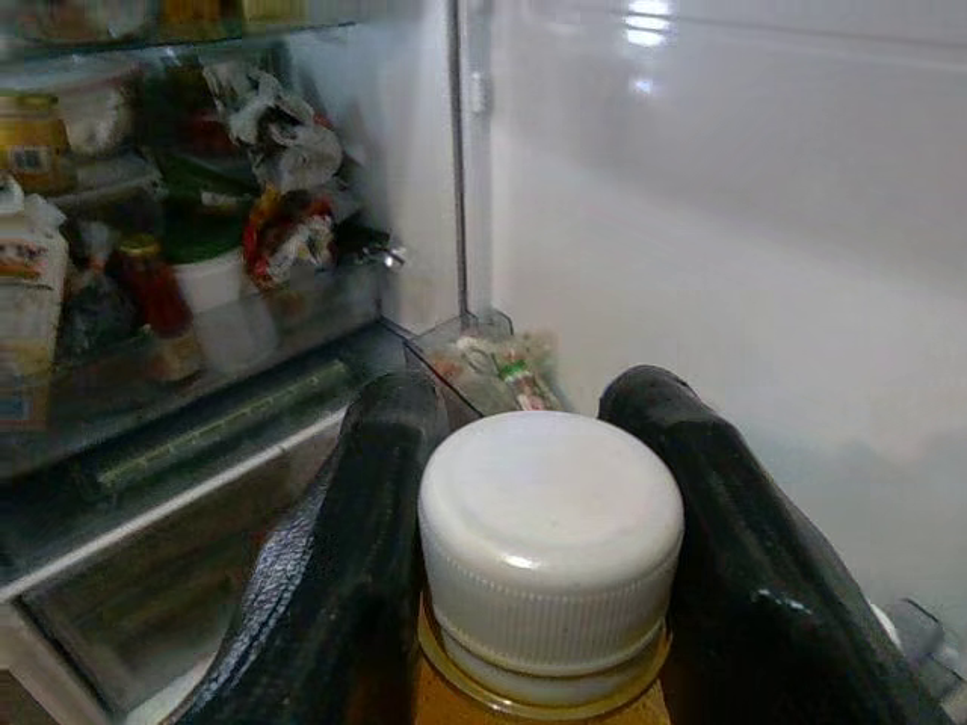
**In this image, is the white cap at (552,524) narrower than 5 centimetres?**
Yes

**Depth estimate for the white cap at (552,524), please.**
6.2 centimetres

